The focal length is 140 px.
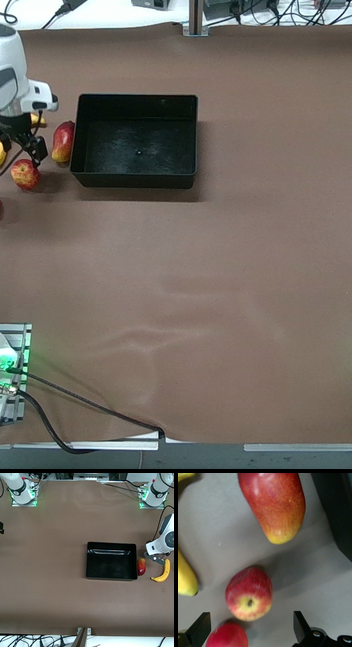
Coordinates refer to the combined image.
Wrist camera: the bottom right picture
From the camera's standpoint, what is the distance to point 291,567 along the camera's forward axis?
232 millimetres

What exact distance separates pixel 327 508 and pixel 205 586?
0.228 metres

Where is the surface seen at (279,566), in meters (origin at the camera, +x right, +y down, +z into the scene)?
(0.023, 0.010, 0.231)

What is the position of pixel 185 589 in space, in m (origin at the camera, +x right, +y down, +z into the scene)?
(-0.125, 0.046, 0.214)

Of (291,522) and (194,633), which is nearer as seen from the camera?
(194,633)

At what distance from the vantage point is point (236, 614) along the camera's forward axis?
0.194 m

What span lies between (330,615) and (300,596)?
3.08 inches

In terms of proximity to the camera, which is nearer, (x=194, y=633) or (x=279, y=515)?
(x=194, y=633)

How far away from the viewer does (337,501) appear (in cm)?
13.9

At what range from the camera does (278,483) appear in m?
0.135

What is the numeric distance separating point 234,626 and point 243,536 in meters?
0.170

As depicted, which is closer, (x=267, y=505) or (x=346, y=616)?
(x=267, y=505)

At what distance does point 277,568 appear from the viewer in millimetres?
234

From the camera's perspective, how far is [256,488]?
14.0cm

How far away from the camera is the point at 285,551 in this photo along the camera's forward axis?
0.221 meters

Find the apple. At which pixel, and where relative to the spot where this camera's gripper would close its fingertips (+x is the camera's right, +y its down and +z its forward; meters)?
[249, 594], offset (-0.006, -0.020, 0.018)

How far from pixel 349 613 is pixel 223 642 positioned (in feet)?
0.789

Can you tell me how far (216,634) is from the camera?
243mm
